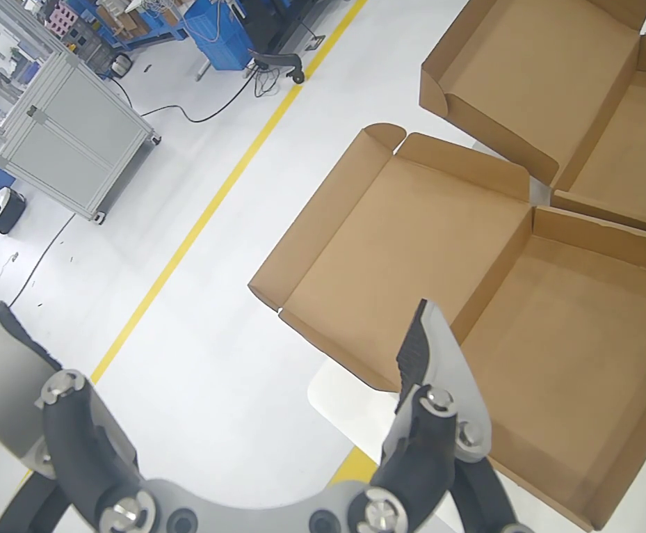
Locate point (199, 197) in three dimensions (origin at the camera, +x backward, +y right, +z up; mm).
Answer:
(-2002, -766, 438)

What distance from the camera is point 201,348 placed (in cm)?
147.7

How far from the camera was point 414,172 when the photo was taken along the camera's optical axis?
1.771 feet

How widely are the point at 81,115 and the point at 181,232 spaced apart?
3.893 feet

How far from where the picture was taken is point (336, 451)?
1.049 m

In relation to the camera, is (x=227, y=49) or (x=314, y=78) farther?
(x=227, y=49)

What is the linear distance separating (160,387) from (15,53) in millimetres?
2338

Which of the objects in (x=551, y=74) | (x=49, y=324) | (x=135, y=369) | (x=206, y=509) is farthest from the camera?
(x=49, y=324)

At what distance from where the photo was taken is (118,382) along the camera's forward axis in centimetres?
161.2

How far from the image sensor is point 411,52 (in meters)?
1.768

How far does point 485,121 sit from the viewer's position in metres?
0.461

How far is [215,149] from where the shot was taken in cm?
215.4

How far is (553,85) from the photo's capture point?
1.667 ft

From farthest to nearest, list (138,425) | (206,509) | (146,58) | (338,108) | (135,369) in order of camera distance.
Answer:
1. (146,58)
2. (338,108)
3. (135,369)
4. (138,425)
5. (206,509)

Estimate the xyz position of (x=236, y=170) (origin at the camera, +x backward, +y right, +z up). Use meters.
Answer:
(-1.954, -0.513, 0.572)

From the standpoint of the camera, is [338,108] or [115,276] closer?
[338,108]

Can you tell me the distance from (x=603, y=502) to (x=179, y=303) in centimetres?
169.2

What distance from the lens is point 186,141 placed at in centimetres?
239.7

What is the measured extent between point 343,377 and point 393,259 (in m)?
0.196

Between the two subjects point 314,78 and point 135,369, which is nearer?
point 135,369

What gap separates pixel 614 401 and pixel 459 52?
474 millimetres

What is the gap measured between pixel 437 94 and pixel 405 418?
46.5 centimetres

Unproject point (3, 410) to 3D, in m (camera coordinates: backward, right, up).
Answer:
(-0.061, -0.074, -0.034)
